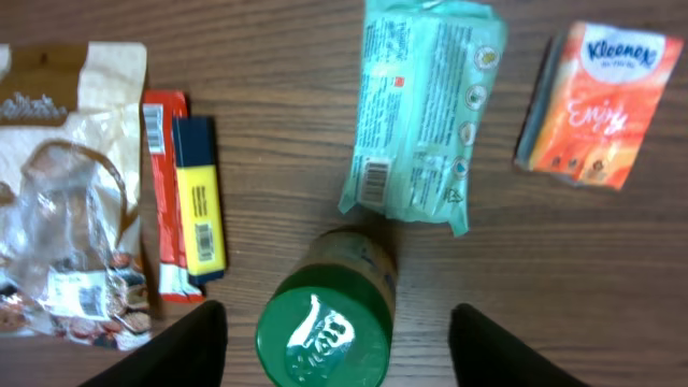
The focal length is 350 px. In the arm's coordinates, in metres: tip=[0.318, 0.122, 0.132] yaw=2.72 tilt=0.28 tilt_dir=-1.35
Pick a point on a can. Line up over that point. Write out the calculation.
Can: pixel (324, 332)
Going straight down, the gripper lands at: (375, 207)
Gap right in the image ≈ -0.018 m
Gap up in the image ≈ -0.041 m
Image right, in the arm's axes = (cos(yaw), sin(yaw)) = (cos(2.72), sin(2.72)) = (-0.912, 0.409)
Image up, in the arm's axes = (-sin(yaw), cos(yaw)) = (-0.409, -0.912)
Move = gap right × image right + gap up × image up = -0.018 × (-0.912, 0.409) + (-0.041) × (-0.409, -0.912) = (0.033, 0.030) m
Goal = tip + move = (0.318, 0.122) + (0.033, 0.030) = (0.351, 0.152) m
Length of the move = √(0.033² + 0.030²) = 0.045 m
Already lined up (within 0.02 m)? 0.045 ≥ 0.02, so no
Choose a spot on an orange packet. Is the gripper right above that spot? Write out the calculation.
Orange packet: pixel (610, 63)
Going straight down, the gripper lands at: (375, 207)
Gap right in the image ≈ 0.111 m
Gap up in the image ≈ 0.079 m
Image right, in the arm's axes = (cos(yaw), sin(yaw)) = (cos(2.72), sin(2.72)) = (-0.912, 0.409)
Image up, in the arm's axes = (-sin(yaw), cos(yaw)) = (-0.409, -0.912)
Move = gap right × image right + gap up × image up = 0.111 × (-0.912, 0.409) + 0.079 × (-0.409, -0.912) = (-0.134, -0.027) m
Goal = tip + move = (0.318, 0.122) + (-0.134, -0.027) = (0.184, 0.095) m
Length of the move = √((-0.134)² + (-0.027)²) = 0.137 m
Lined up (within 0.02 m)? 0.137 ≥ 0.02, so no
